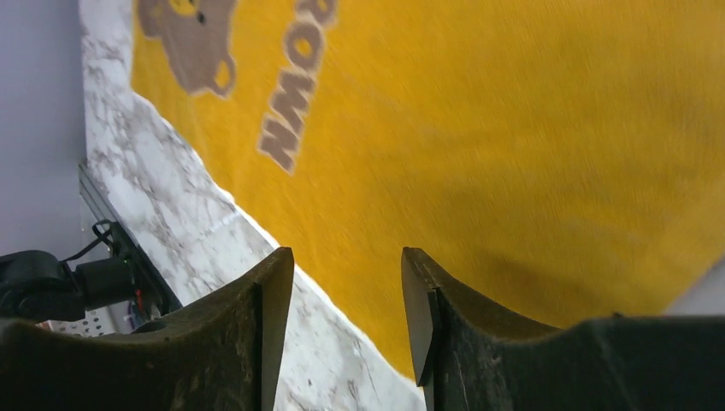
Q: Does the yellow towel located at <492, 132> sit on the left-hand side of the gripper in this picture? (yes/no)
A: No
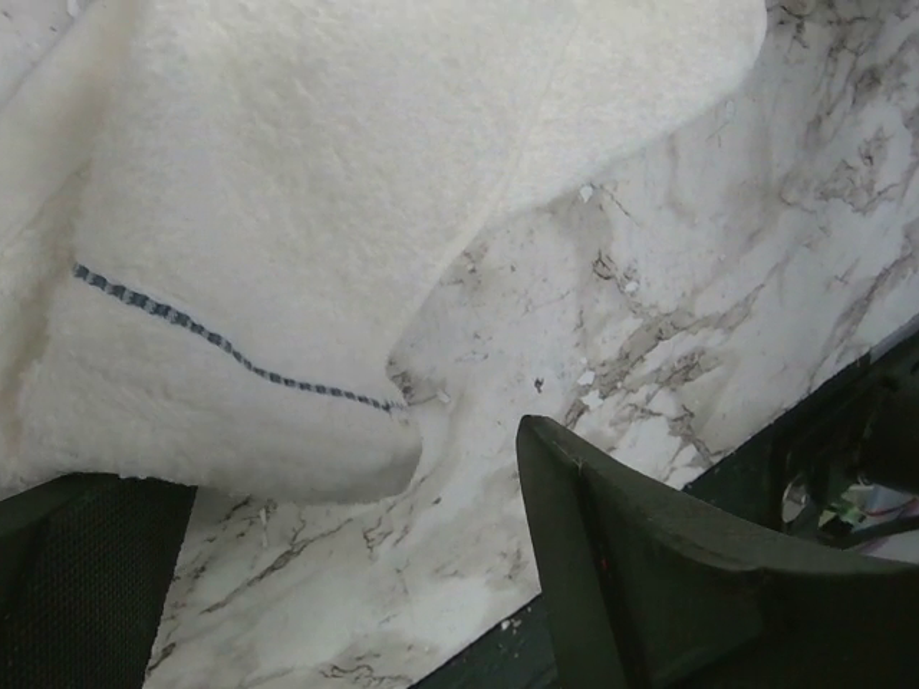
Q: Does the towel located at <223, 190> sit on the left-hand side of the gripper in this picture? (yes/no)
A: Yes
